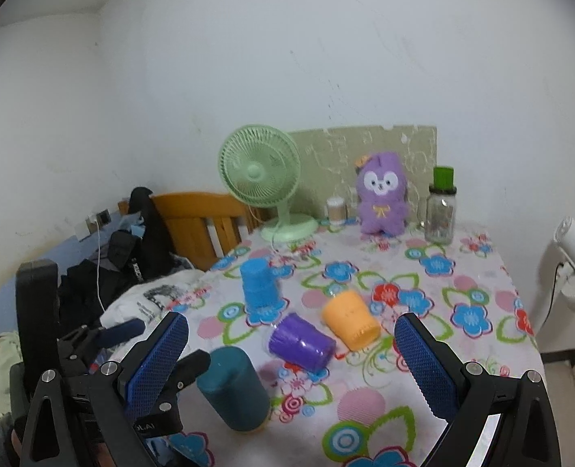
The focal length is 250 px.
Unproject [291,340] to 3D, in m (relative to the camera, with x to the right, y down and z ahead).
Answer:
(0.005, 0.135, 0.296)

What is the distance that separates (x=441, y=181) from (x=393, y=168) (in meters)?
0.147

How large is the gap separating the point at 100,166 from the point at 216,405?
60.83 inches

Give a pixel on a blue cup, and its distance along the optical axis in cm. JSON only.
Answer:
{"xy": [258, 284], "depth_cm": 43.3}

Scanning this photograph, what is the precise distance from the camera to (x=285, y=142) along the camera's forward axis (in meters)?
0.553

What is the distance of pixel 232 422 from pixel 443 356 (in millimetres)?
245

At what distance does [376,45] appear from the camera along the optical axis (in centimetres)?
50.8

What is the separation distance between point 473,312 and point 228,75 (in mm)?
931

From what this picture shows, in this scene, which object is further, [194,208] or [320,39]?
[194,208]

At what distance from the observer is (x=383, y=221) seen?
2.008 ft

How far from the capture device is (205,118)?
81.8 cm

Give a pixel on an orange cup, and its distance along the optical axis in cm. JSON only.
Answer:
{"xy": [349, 321], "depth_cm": 31.6}

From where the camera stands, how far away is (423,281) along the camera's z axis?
0.432 m

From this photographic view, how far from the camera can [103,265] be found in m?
0.952

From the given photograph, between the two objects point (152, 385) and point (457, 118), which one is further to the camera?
point (457, 118)

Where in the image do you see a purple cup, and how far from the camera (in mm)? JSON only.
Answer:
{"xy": [302, 347], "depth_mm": 289}

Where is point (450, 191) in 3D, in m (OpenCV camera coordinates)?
(0.374, -0.099, 0.480)

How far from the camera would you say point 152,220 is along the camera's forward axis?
3.255 feet

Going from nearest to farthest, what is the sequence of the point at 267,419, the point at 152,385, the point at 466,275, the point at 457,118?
the point at 152,385, the point at 267,419, the point at 466,275, the point at 457,118

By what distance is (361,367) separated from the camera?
294mm
